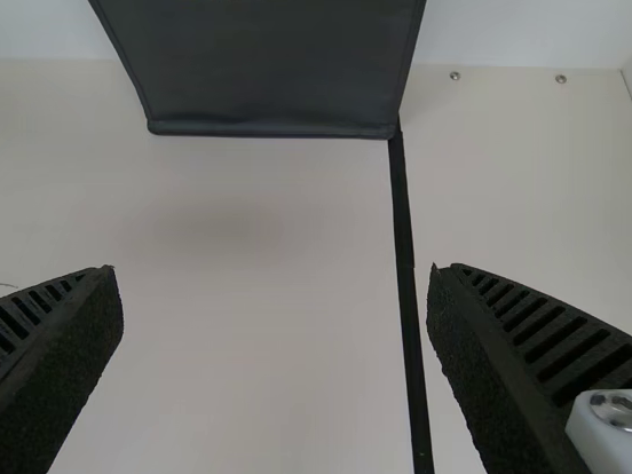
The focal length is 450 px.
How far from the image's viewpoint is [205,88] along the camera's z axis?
0.478 meters

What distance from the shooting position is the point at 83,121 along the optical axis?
54.3cm

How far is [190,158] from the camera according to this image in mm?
523

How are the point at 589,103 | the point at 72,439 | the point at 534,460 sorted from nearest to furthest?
the point at 534,460 → the point at 72,439 → the point at 589,103

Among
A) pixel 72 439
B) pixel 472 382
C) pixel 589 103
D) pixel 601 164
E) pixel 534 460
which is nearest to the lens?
pixel 534 460

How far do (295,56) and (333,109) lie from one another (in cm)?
8.8

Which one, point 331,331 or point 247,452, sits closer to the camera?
point 247,452

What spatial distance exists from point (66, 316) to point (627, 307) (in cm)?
52.6

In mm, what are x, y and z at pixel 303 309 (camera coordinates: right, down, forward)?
(-12, 72, 447)

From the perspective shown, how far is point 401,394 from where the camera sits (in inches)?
16.28

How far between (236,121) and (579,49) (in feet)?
1.462

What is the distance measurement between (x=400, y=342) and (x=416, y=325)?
2.4 cm

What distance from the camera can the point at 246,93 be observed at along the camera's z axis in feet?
1.594

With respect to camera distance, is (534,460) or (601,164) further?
(601,164)

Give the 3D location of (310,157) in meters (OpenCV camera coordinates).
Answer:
(-0.006, -0.093, 0.529)

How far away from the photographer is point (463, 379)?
92mm

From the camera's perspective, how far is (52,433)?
7.9cm

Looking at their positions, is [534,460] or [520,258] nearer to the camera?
[534,460]

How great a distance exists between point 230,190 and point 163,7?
0.192 meters

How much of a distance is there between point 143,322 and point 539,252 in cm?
41.7

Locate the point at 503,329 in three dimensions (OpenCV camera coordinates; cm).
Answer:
(3.6, 1.8, 8.7)

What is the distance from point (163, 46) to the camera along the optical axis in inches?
16.73

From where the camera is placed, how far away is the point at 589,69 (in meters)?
0.608
